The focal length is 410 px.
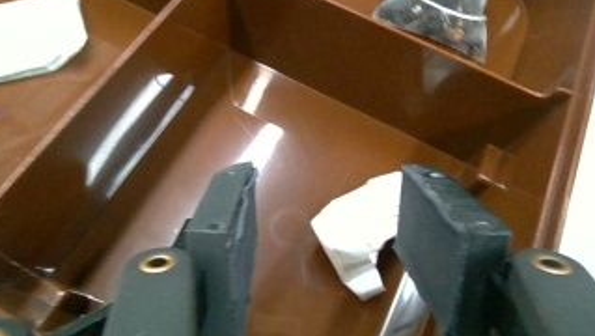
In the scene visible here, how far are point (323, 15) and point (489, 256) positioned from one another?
4.07 inches

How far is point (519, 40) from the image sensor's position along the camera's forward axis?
200mm

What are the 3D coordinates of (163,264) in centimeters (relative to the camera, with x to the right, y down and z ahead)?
(-2.3, 1.7, 7.0)

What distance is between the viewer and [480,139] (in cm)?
15.4

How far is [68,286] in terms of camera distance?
0.449 feet

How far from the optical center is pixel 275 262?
0.147 metres

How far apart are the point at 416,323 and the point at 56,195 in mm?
125

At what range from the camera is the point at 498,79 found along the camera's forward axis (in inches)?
5.10

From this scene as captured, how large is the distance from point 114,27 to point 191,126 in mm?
63

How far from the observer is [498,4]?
0.685 feet

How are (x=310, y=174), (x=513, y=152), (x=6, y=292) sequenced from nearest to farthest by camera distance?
1. (x=6, y=292)
2. (x=513, y=152)
3. (x=310, y=174)

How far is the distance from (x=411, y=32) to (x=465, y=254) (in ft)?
0.488

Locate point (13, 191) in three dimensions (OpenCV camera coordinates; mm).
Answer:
(-73, 6, 102)

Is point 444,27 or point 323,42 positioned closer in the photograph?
point 323,42

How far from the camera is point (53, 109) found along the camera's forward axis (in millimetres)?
163

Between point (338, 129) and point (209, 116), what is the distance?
54 mm

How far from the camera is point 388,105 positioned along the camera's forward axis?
0.163 m

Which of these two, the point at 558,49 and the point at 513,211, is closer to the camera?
the point at 513,211

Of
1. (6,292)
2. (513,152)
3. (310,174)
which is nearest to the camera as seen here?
(6,292)

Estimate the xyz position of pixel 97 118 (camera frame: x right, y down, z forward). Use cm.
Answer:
(-5.9, -1.5, 12.0)

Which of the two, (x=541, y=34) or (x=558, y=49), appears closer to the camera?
(x=558, y=49)

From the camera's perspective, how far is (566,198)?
10.0cm

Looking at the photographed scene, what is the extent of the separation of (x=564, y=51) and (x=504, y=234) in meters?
0.111
